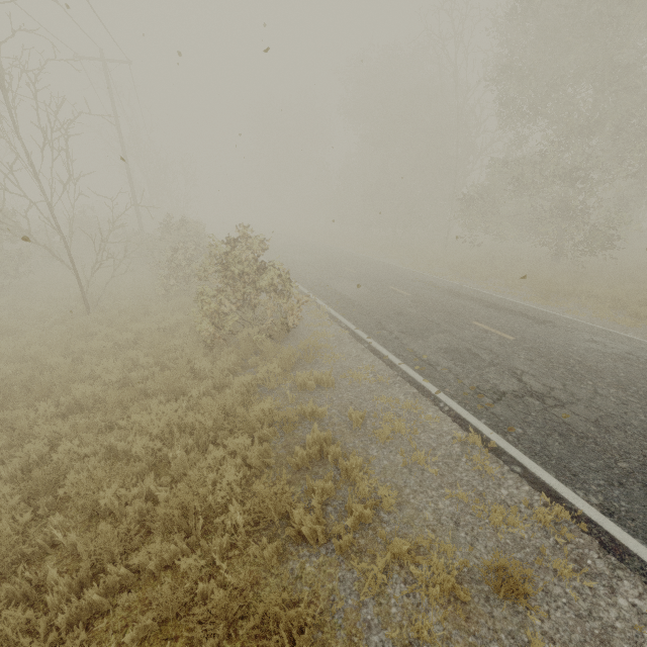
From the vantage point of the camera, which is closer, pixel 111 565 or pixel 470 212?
pixel 111 565

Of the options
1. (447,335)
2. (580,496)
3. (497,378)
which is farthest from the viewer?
(447,335)

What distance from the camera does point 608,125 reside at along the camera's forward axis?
1366cm

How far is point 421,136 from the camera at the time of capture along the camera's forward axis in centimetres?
2759

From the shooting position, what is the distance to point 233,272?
372 inches

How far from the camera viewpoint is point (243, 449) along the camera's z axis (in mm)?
5473

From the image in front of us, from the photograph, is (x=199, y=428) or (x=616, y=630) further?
(x=199, y=428)

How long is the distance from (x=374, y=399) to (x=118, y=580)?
489 cm

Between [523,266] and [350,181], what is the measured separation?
78.7 feet

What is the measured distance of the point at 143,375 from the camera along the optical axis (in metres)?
7.91

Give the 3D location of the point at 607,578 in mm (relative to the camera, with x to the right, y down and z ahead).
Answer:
(3188, 2870, 3637)

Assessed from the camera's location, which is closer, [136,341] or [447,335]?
[447,335]

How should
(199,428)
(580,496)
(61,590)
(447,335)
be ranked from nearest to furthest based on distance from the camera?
1. (61,590)
2. (580,496)
3. (199,428)
4. (447,335)

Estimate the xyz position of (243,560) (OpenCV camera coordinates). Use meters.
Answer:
(-1.01, 2.98, 4.06)

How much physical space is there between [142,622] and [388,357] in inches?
262

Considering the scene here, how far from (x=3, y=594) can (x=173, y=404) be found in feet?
10.8

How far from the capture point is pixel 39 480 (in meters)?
4.74

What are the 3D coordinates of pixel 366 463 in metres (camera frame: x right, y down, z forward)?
(0.70, 2.27, 5.24)

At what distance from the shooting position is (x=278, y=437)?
5.96 metres

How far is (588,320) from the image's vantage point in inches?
443

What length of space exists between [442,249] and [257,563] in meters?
26.4
